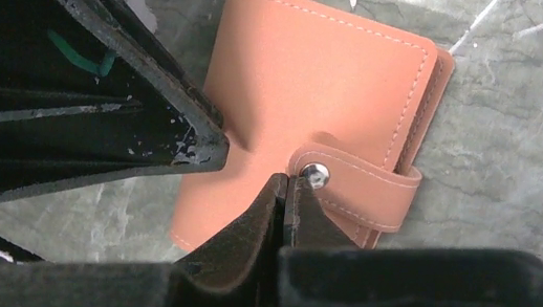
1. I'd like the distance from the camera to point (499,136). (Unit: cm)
Close to 14.8cm.
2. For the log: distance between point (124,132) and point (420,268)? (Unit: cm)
Close to 11.5cm.
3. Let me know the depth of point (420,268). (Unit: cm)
3.3cm from the camera.
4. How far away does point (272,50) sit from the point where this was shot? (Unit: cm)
Around 14.9cm.
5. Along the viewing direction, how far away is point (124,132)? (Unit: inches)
Point (124,132) sits about 5.3in away.
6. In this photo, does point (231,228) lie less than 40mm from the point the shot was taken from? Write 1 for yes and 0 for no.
0
